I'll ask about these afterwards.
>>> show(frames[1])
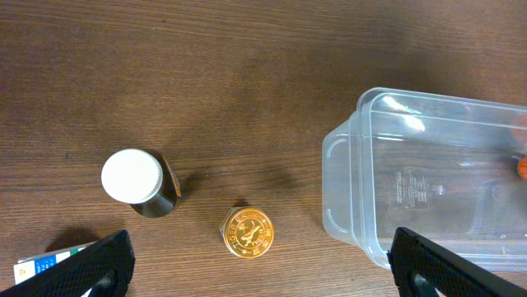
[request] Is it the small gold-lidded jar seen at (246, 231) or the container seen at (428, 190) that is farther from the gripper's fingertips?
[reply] The container
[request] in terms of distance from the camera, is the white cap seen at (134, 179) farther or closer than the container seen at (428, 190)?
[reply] Closer
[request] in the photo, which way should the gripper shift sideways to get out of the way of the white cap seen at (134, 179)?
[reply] Right
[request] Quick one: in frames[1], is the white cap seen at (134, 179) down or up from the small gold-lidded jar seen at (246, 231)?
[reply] Up
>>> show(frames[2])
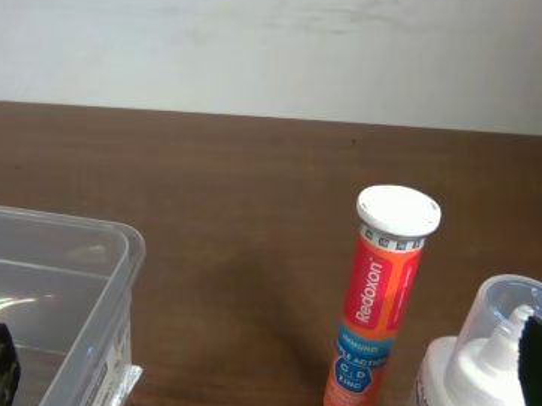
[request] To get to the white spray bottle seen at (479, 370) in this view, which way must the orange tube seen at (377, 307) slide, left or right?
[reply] Right
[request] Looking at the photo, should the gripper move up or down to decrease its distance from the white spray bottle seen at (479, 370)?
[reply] Down
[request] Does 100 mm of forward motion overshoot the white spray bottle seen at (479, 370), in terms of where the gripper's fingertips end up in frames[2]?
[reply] Yes
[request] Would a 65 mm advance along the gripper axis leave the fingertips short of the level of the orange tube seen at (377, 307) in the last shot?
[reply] Yes
